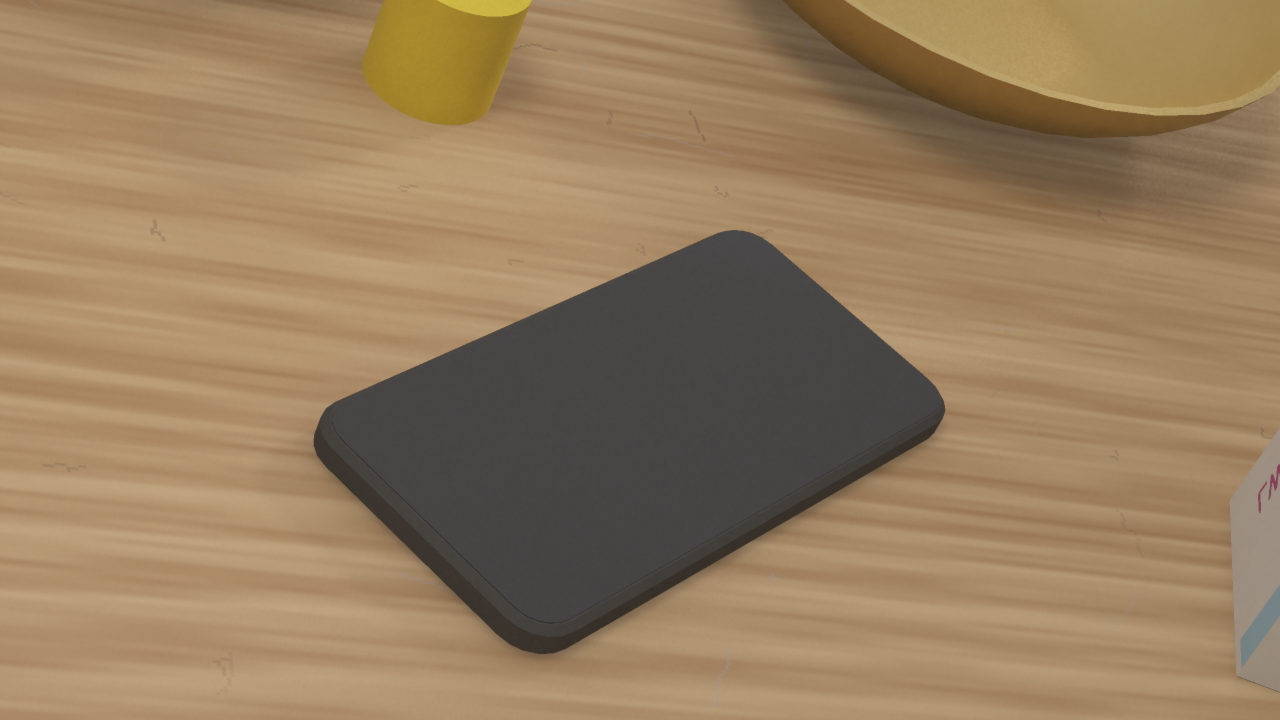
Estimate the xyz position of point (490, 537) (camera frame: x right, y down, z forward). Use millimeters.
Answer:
(-29, 34, 531)

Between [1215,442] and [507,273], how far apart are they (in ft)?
0.581

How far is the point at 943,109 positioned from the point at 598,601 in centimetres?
24.1

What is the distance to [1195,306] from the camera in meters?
0.695

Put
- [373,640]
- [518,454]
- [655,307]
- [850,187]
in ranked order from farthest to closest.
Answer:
[850,187]
[655,307]
[518,454]
[373,640]

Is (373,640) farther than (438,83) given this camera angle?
No

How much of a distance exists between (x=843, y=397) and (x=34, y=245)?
0.176m

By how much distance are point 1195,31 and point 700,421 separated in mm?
259

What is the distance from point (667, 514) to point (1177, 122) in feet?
0.687

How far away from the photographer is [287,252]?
1.924 feet

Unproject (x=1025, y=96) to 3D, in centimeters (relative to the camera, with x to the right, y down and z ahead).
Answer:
(9.4, -6.4, 67.2)

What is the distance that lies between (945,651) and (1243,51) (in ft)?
0.839

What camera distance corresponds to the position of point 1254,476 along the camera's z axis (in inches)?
24.68

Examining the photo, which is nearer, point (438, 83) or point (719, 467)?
point (719, 467)

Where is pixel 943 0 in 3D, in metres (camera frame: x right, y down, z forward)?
(0.084, -0.099, 0.758)

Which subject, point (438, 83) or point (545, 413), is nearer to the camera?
point (545, 413)

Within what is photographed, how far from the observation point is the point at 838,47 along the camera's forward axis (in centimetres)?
70.3

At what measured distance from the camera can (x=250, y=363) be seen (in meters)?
0.557

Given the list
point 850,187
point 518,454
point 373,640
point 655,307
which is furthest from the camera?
point 850,187

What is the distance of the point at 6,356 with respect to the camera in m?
0.534

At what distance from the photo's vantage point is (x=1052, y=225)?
700 mm

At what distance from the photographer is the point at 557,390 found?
57.1 centimetres

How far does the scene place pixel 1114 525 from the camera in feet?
2.023
